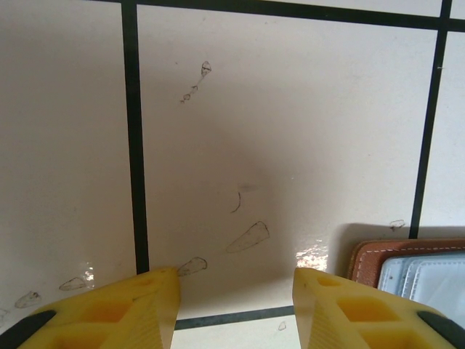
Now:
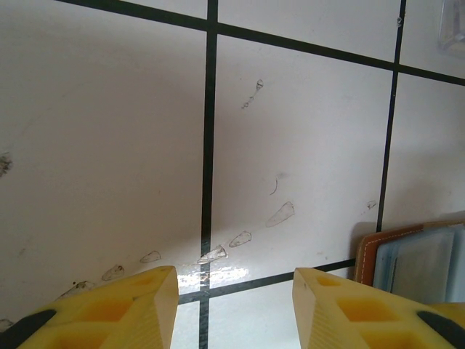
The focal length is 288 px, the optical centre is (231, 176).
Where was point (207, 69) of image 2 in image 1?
[126, 54]
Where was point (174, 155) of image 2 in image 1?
[91, 167]
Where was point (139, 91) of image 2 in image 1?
[35, 90]
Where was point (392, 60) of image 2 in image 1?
[437, 14]
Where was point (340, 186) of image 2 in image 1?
[343, 200]
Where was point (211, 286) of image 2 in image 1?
hidden
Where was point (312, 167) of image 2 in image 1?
[296, 176]
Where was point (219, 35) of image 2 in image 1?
[139, 7]
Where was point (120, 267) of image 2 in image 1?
[35, 294]
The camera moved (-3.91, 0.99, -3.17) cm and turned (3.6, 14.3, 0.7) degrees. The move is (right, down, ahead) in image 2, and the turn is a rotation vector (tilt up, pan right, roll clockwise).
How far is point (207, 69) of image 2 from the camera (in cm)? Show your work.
Match in image 1: (126, 54)
Lens distortion: small
Without the rotation = (126, 54) rotated by (-3.6, -14.3, -0.7) degrees = (37, 62)
Parallax in x = 37 - 207 = -170 px
Pixels from centre = 37 - 231 = -194 px
Depth = (focal length * move right - pixels from centre * move ahead) / parallax = (288 * (-3.91) - (-194) * (-3.17)) / (-170) = (-1126.08 - 614.98) / (-170) = -1741.06 / (-170) = 10.2 cm
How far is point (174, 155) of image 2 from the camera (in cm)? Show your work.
Match in image 1: (91, 167)
Lens distortion: small
Without the rotation = (91, 167) rotated by (-3.6, -14.3, -0.7) degrees = (-13, 188)
Parallax in x = -13 - 174 = -187 px
Pixels from centre = -13 - 231 = -244 px
Depth = (focal length * move right - pixels from centre * move ahead) / parallax = (288 * (-3.91) - (-244) * (-3.17)) / (-187) = (-1126.08 - 773.48) / (-187) = -1899.56 / (-187) = 10.2 cm
